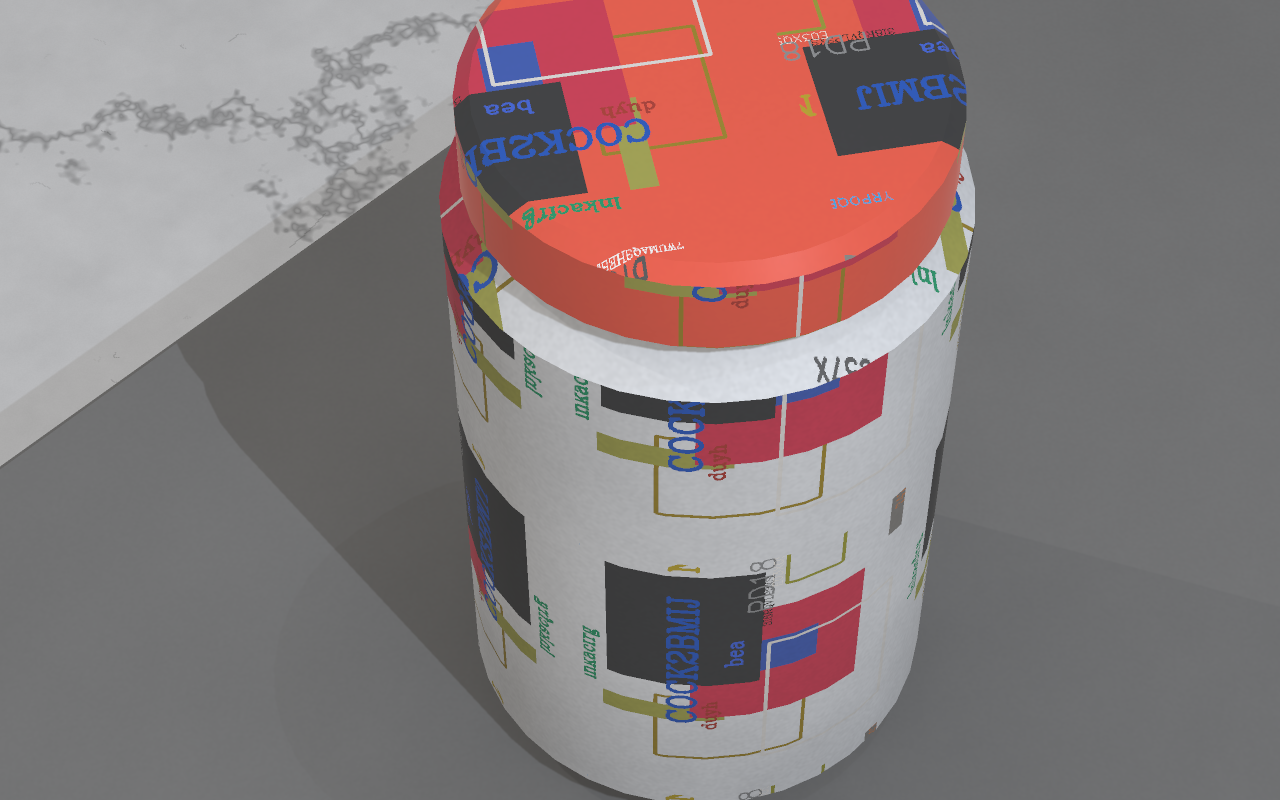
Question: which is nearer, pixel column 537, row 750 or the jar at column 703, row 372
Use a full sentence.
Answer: Pixel column 537, row 750 and the jar at column 703, row 372 differ in depth, and the closer of them is the jar at column 703, row 372.

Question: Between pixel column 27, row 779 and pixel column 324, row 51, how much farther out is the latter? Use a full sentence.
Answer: The depth offset of pixel column 324, row 51 relative to pixel column 27, row 779 is 1205mm.

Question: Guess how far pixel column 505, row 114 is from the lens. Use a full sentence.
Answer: Along the camera's viewing axis, pixel column 505, row 114 is 330mm out.

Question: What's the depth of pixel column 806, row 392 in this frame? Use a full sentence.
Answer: The scene depth at pixel column 806, row 392 is 330mm.

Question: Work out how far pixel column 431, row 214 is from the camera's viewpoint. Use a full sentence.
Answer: From where the picture was taken, pixel column 431, row 214 is about 483mm away.

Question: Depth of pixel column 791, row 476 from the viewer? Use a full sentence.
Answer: The camera sees pixel column 791, row 476 at a depth of 343mm.

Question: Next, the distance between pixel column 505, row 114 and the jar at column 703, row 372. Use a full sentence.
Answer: Pixel column 505, row 114 and the jar at column 703, row 372 sit about 39mm from each other.

